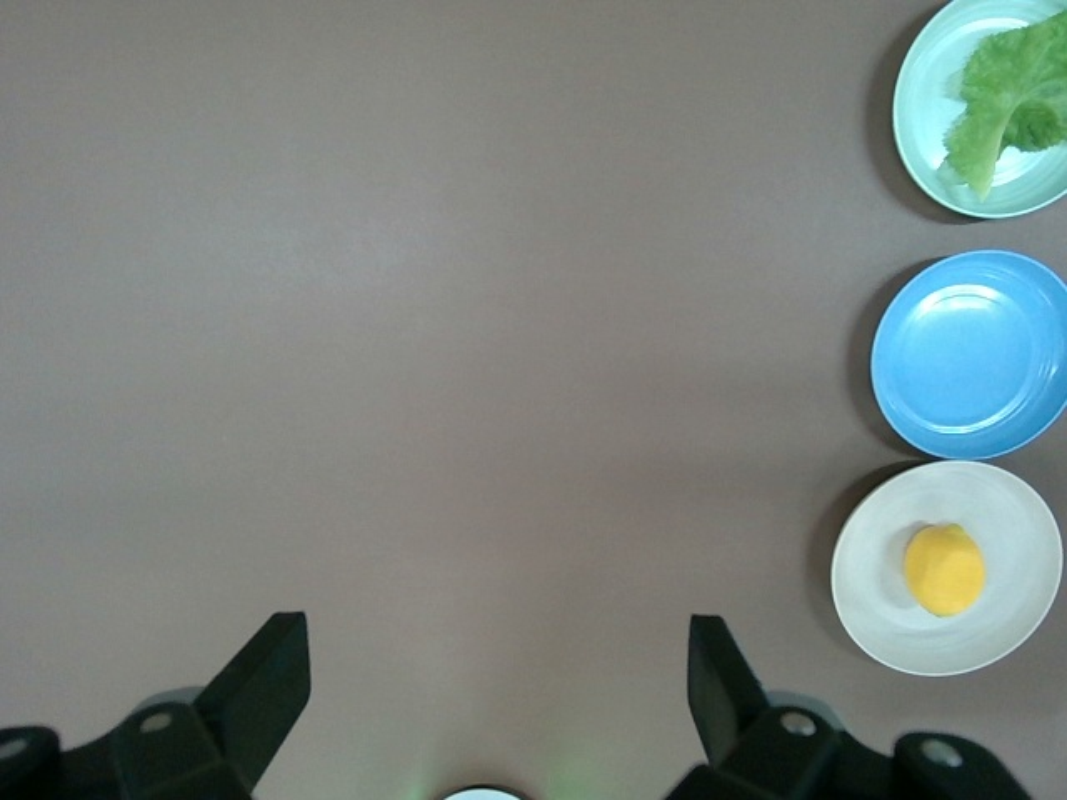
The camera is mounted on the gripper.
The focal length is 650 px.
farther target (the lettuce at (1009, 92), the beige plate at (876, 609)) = beige plate
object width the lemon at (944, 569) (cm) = 7.2
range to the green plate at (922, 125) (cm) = 57.9
